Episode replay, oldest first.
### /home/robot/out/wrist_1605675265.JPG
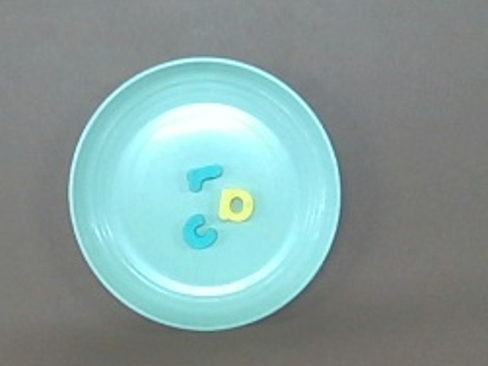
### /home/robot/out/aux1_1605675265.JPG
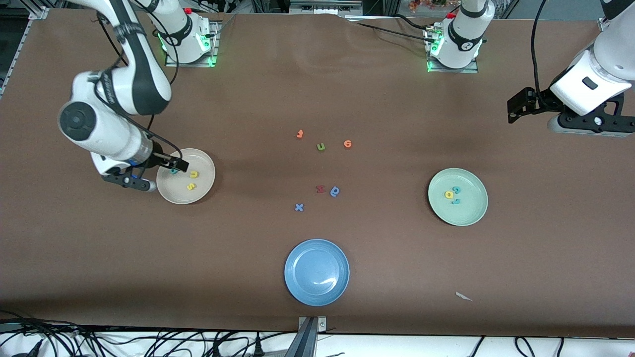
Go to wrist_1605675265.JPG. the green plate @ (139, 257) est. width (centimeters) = 20
